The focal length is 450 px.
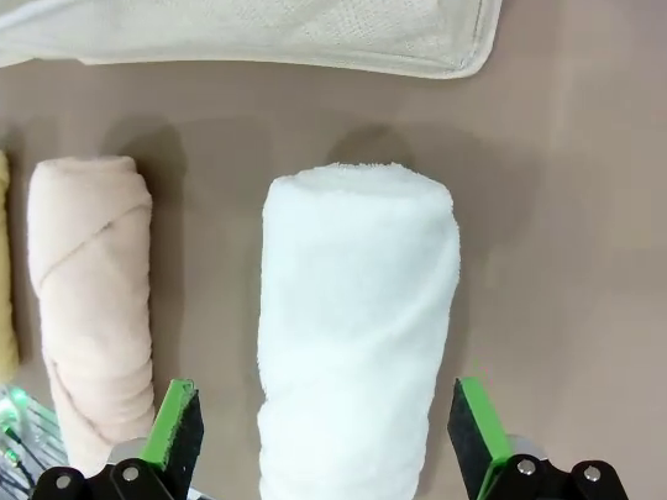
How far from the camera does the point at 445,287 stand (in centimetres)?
17.1

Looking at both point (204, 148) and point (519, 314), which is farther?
point (204, 148)

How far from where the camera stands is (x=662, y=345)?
191mm

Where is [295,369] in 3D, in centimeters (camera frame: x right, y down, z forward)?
(-1.5, 4.7, 17.0)

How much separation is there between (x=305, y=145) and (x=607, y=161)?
0.15 m

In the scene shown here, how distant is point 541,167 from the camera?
198 mm

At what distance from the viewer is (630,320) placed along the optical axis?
195 mm

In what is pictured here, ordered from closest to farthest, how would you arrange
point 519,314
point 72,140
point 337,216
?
point 337,216 < point 519,314 < point 72,140

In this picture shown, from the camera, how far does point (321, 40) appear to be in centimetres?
16.5

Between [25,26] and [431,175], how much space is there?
0.678 feet

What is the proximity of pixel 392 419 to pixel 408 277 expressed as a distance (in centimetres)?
5.8

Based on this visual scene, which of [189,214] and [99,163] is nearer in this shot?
[99,163]

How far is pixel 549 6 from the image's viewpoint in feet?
0.59

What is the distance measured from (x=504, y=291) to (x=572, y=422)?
8.9 cm

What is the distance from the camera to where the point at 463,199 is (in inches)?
8.39

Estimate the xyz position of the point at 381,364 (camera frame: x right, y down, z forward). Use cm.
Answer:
(1.8, 4.4, 16.6)

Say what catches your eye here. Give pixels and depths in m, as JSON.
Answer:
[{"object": "white towel", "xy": [353, 343], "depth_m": 0.164}]

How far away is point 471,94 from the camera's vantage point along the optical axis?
0.20 meters
